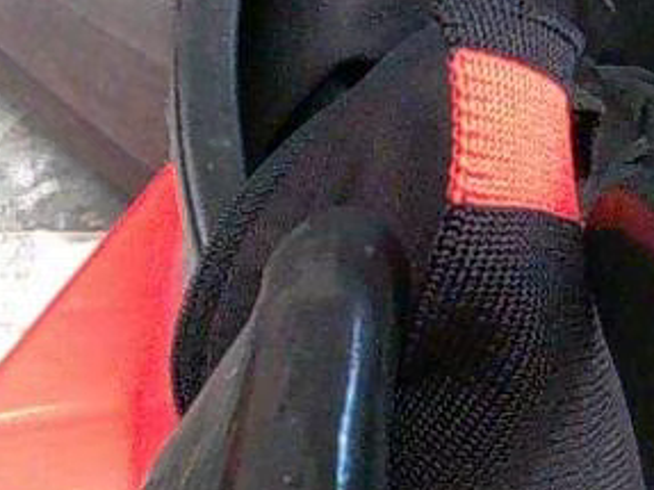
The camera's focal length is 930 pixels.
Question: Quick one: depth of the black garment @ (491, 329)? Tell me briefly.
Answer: The black garment @ (491, 329) sits 0.099 m from the camera.

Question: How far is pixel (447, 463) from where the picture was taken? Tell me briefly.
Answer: The camera's distance to pixel (447, 463) comes out to 0.102 m.

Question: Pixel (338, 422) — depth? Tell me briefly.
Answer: The photo places pixel (338, 422) at a depth of 0.064 m.

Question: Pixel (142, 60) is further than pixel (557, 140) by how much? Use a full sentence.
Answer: Pixel (142, 60) sits deeper in the scene than pixel (557, 140), by 0.488 m.

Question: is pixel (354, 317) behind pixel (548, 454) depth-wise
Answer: nope

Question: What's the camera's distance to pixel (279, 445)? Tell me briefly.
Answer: Pixel (279, 445) appears at a camera distance of 0.062 m.

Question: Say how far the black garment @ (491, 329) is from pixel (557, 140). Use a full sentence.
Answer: The estimated distance from pixel (557, 140) to the black garment @ (491, 329) is 0.028 m.

